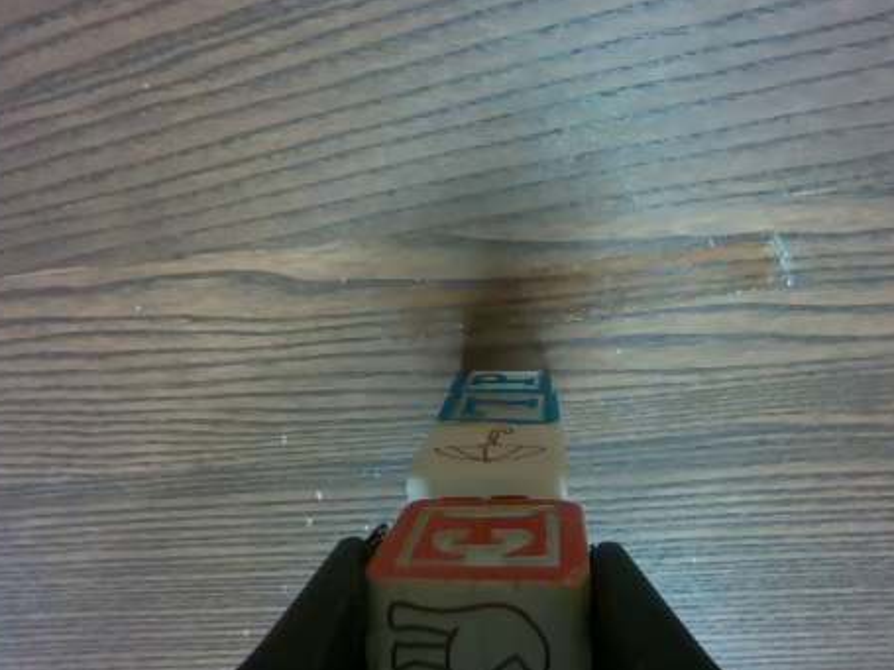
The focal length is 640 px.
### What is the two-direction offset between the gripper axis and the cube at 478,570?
Left 3 mm, then up 13 mm.

